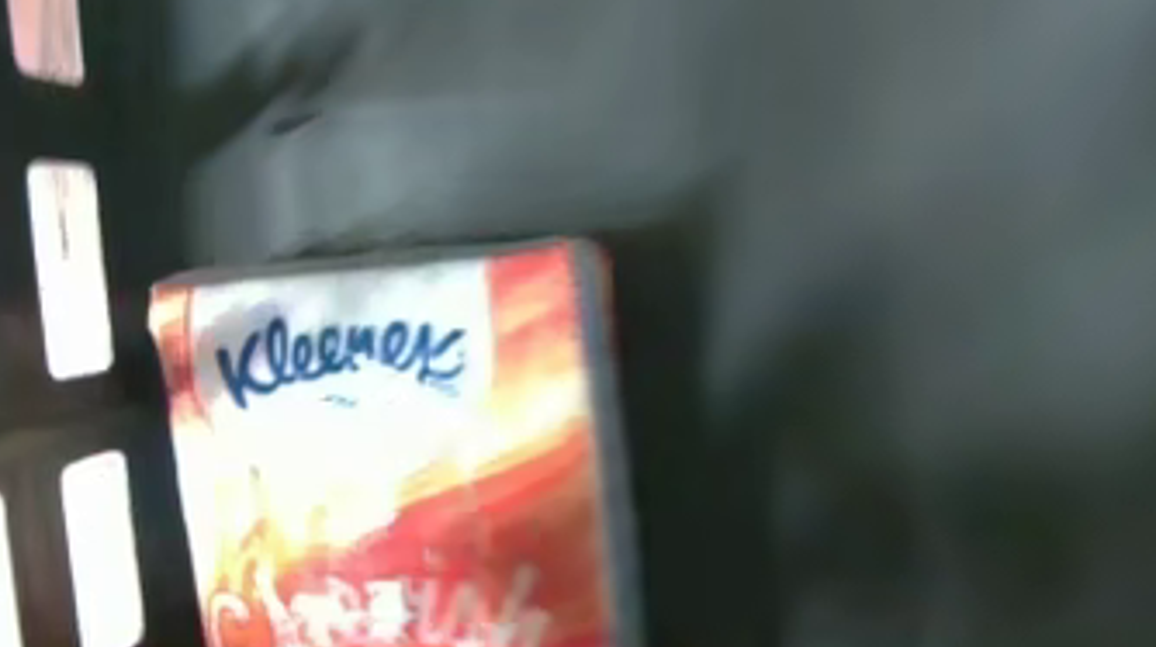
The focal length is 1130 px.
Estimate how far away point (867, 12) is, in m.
0.146
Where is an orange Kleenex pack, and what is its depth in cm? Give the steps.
Position in the image: (403, 551)
Edges: (199, 590), (629, 547)
Size in the image = sqrt((629 - 199)^2 + (590 - 547)^2) = 432 px
True size: about 4.9 cm
Depth = focal length * true size / size in the image = 1130 * 4.9 / 432 = 12.8 cm
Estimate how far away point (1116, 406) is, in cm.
14.8
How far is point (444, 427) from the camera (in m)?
0.124
